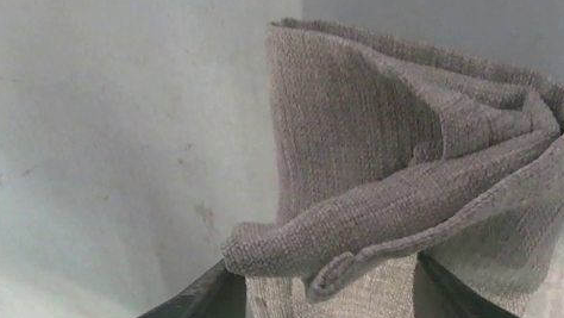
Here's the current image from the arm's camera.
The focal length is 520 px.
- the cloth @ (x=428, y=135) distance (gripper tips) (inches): 1.9
